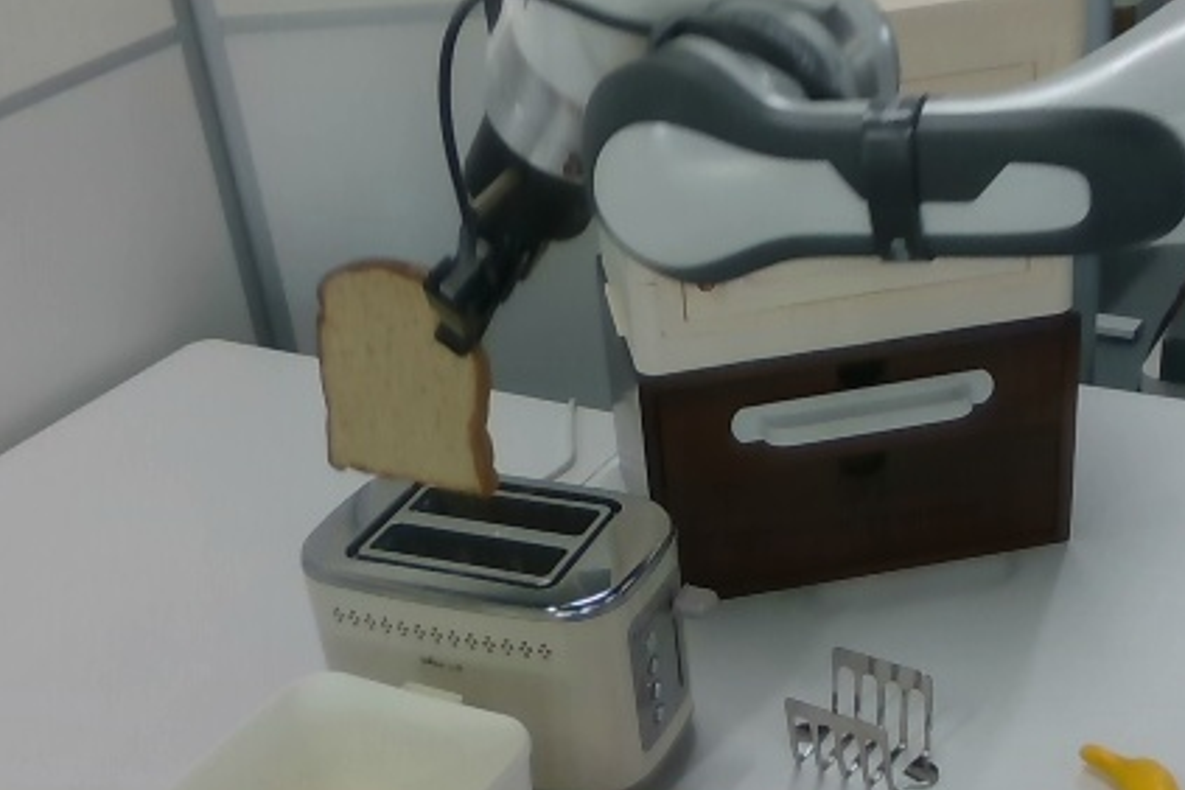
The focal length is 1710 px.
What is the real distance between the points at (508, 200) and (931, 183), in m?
0.284
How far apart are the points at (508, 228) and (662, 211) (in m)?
0.201
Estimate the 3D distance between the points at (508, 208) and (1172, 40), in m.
0.363
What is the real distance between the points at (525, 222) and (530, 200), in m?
0.017
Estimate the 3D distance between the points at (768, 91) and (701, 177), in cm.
4.7
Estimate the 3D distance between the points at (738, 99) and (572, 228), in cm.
22.1
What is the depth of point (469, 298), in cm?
91.3
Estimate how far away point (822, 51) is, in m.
0.748
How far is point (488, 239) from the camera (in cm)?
90.6
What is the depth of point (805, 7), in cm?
75.8
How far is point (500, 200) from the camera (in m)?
0.885
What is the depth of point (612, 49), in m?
0.792
